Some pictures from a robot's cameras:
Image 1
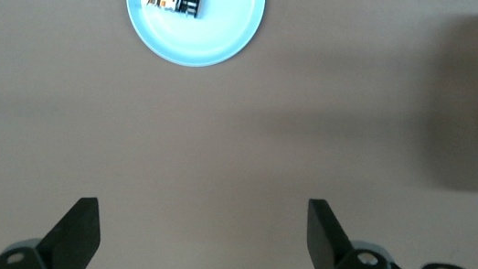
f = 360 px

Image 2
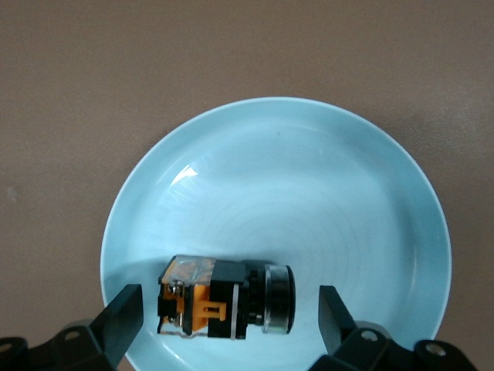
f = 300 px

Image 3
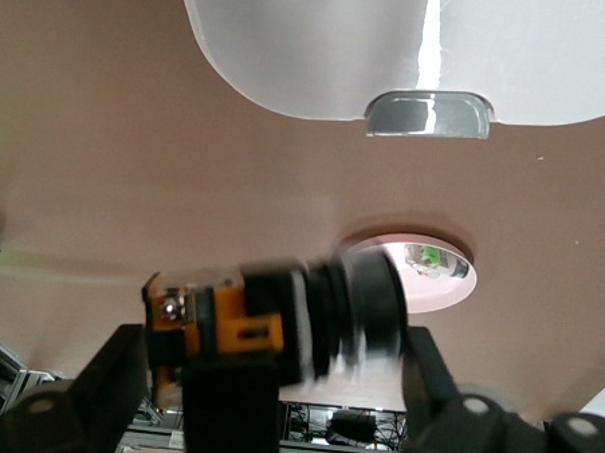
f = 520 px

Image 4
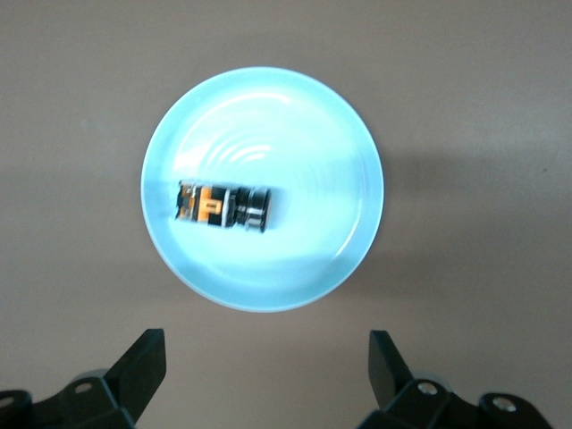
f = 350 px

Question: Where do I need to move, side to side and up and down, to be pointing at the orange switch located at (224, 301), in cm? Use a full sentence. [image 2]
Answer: You point straight at the orange switch located at (224, 301) after moving 0 cm to the left and 1 cm up.

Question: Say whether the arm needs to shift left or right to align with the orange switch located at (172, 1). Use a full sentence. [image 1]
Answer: With the gripper as reference, the orange switch located at (172, 1) sits to the left.

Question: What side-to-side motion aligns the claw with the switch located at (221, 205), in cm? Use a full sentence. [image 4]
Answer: For the fingers to line up with the switch located at (221, 205), the hand should shift 4 cm to the left.

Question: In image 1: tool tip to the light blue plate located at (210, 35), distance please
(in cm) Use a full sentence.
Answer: The distance separating the light blue plate located at (210, 35) from the fingertips is 35 cm.

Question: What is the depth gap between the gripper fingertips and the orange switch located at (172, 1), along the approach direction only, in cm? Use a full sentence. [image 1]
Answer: The approach depth from the fingertips to the orange switch located at (172, 1) is about 30 cm.

